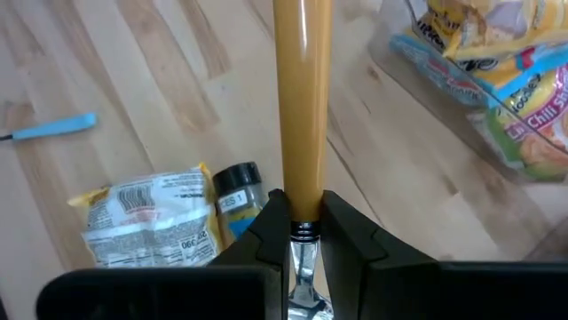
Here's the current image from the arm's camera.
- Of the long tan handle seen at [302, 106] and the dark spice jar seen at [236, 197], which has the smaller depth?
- The long tan handle
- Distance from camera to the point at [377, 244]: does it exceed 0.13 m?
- No
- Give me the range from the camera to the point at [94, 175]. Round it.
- About 0.30 m
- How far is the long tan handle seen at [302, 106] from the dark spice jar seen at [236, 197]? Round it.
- About 0.17 m
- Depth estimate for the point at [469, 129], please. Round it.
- About 0.30 m
